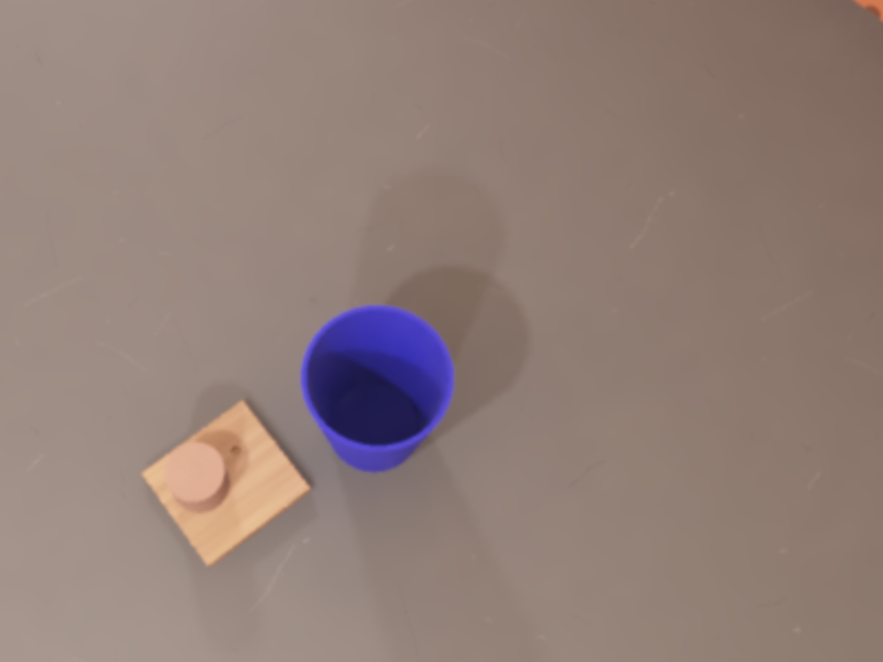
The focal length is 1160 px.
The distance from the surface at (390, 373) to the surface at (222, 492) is 5.4 in.
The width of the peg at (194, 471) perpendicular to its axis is 1.5 in.
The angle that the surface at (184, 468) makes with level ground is 0 degrees.
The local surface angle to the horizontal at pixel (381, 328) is 82 degrees.
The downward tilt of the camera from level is 69 degrees.
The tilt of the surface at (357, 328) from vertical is 8 degrees.
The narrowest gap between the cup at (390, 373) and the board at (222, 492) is 1.1 in.
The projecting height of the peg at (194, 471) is 1.4 in.
